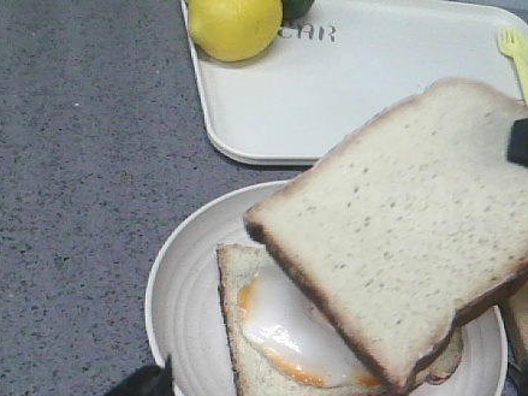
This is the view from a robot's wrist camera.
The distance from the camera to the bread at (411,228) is 27.8 centimeters.
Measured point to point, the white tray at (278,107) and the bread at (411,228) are 24.1 centimeters apart.
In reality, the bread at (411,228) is 12.4 centimeters wide.
